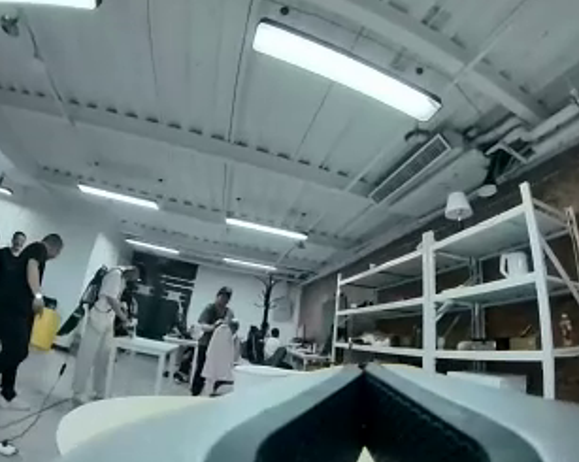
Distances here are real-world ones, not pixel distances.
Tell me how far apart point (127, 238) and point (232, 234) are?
2.262m

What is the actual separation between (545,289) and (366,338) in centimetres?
229.2

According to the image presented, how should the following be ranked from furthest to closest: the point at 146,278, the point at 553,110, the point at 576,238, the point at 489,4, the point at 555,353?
the point at 146,278 > the point at 553,110 > the point at 576,238 > the point at 489,4 > the point at 555,353

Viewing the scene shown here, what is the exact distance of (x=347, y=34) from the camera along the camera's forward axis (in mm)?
1655

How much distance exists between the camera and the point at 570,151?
149.0 centimetres

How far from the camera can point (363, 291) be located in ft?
13.794

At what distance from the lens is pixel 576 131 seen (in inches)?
50.55

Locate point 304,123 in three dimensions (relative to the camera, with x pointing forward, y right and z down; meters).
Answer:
(2.584, 0.119, -1.009)

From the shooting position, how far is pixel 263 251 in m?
5.840

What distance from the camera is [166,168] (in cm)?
381.2

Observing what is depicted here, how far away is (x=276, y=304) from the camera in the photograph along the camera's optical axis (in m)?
5.904

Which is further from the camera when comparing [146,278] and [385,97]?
[146,278]

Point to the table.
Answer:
[123,417]

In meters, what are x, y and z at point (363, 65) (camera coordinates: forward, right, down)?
(1.444, 0.385, -0.953)

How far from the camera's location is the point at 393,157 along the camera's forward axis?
2.773m

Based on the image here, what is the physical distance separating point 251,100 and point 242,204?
7.299ft

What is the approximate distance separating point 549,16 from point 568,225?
1433 mm

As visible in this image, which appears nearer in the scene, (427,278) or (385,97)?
(385,97)
